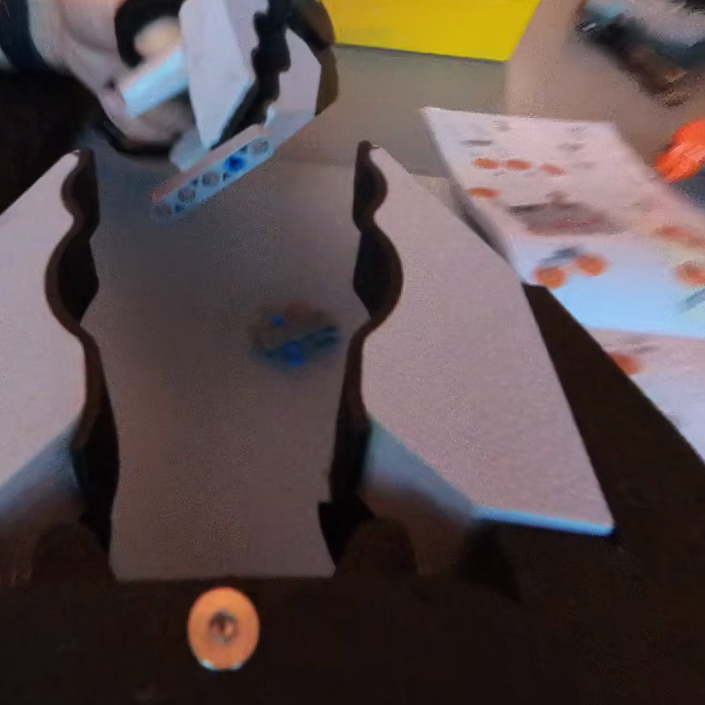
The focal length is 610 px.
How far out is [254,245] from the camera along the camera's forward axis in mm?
279

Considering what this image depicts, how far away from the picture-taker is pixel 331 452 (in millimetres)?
225

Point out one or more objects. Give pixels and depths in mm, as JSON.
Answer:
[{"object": "grey table", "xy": [215, 460], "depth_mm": 211}]

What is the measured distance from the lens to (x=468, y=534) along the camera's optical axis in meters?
0.07

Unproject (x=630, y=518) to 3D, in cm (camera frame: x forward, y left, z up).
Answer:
(7.4, -2.6, -1.4)

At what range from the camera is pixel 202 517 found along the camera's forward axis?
7.87 inches

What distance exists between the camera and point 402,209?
0.11m

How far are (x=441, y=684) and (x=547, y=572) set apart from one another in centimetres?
1.7

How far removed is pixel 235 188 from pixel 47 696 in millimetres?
278

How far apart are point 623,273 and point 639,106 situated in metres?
0.23

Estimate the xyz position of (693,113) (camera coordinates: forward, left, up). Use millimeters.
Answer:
(462, -237, 178)

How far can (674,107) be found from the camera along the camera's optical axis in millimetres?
466

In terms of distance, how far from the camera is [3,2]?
24.8cm

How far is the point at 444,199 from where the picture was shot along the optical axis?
0.34 meters
